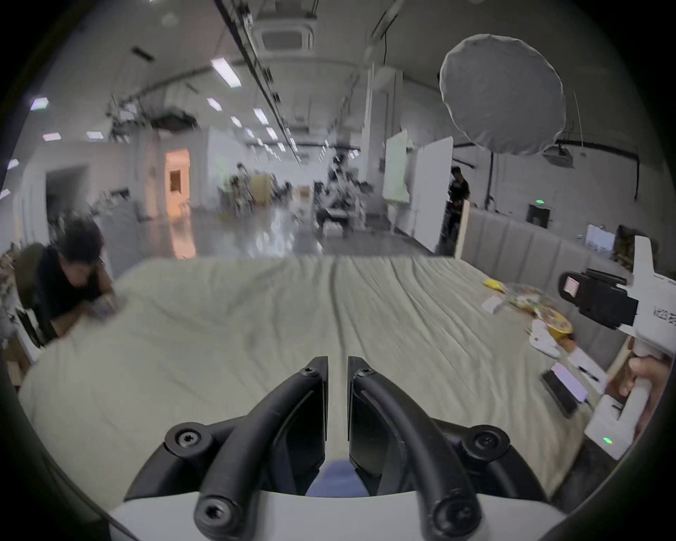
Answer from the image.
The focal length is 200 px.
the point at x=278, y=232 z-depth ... 3.67 meters
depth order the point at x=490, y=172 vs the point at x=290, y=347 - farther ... the point at x=490, y=172
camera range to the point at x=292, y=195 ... 6.40 meters
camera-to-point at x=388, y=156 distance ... 4.07 meters
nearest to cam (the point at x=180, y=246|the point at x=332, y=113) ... the point at x=180, y=246
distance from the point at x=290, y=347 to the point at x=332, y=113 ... 8.03 meters
